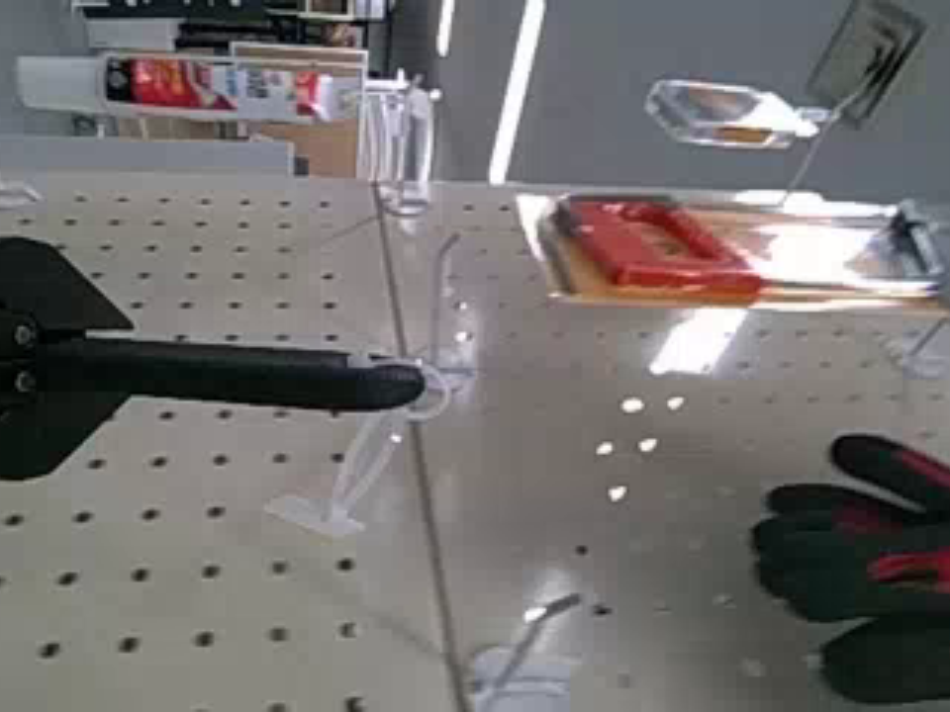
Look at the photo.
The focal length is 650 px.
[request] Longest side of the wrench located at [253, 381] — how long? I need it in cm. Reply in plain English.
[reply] The span of the wrench located at [253, 381] along its longest direction is 7.0 centimeters.
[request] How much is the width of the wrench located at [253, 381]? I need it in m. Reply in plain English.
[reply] The wrench located at [253, 381] is roughly 0.010 meters across.
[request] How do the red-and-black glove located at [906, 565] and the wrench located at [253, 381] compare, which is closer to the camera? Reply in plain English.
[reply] Of the red-and-black glove located at [906, 565] and the wrench located at [253, 381], the camera is closer to the wrench.
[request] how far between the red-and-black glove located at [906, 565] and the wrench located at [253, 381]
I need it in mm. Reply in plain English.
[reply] The distance from the red-and-black glove located at [906, 565] to the wrench located at [253, 381] is 233 millimeters.
